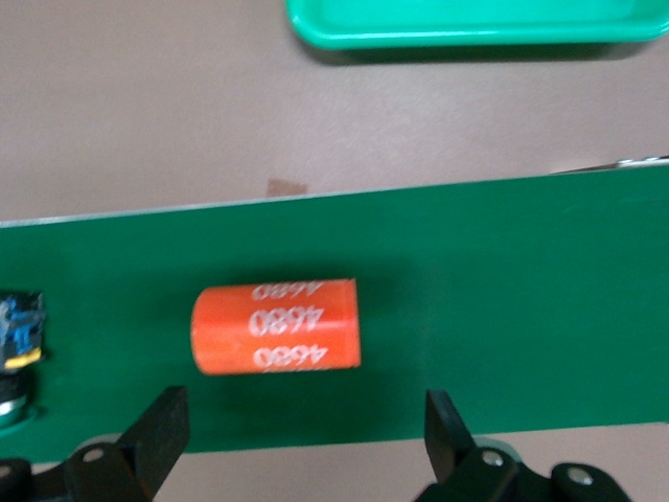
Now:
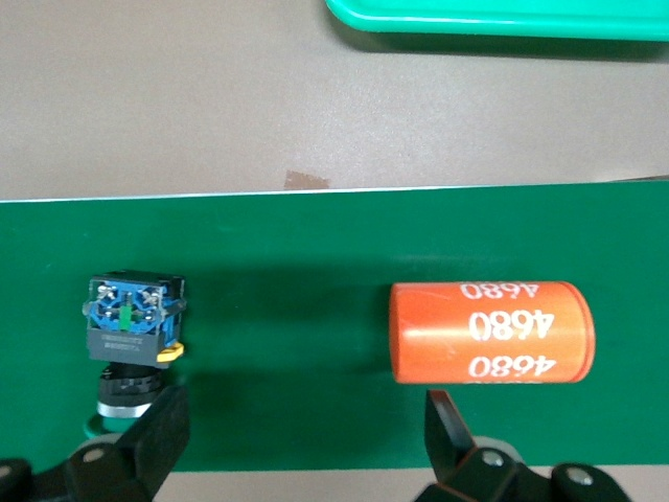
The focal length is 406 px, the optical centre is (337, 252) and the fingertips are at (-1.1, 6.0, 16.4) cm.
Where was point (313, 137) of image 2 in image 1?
[290, 147]
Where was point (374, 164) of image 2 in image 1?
[348, 168]
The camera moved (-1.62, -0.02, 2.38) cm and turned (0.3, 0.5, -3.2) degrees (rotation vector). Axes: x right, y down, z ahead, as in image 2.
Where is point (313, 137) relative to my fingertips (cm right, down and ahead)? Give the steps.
Match in image 1: (290, 147)
Lens distortion: small
Corrected for the turn = (290, 147) rotated by (-0.3, -0.5, 3.2) degrees = (292, 147)
Parallax in x = 292 − 313 = -21 px
Pixels from centre = 292 − 337 = -45 px
Depth = (focal length × move right − pixels from centre × move ahead) ÷ parallax = (406 × (-1.62) − (-45) × 2.38) ÷ (-21) = (-657.72 − (-107.1)) ÷ (-21) = -550.62 ÷ (-21) = 26.2 cm
Right of the camera = (x − centre x) × depth ÷ focal length = (313 − 337) × 26.2 ÷ 406 = -1.5 cm
Down from the camera = (y − centre y) × depth ÷ focal length = (137 − 252) × 26.2 ÷ 406 = -7.4 cm
Offset = (right, down, depth) − fingertips = (-1.5, -7.4, 26.2) − (-1.1, 6.0, 16.4) = (-0.4, -13.4, 9.8) cm
Would the fingertips close on that exact spot? no
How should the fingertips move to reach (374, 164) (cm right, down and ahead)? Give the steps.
Match in image 1: (348, 168)
Lens distortion: small
Corrected for the turn = (348, 168) rotated by (-0.3, -0.5, 3.2) degrees = (349, 171)
Parallax in x = 349 − 374 = -25 px
Pixels from centre = 349 − 337 = 12 px
Depth = (focal length × move right − pixels from centre × move ahead) ÷ parallax = (406 × (-1.62) − 12 × 2.38) ÷ (-25) = (-657.72 − 28.56) ÷ (-25) = -686.28 ÷ (-25) = 27.5 cm
Right of the camera = (x − centre x) × depth ÷ focal length = (374 − 337) × 27.5 ÷ 406 = 2.5 cm
Down from the camera = (y − centre y) × depth ÷ focal length = (164 − 252) × 27.5 ÷ 406 = -6.0 cm
Offset = (right, down, depth) − fingertips = (2.5, -6.0, 27.5) − (-1.1, 6.0, 16.4) = (3.6, -12.0, 11.1) cm
Would the fingertips close on that exact spot? no
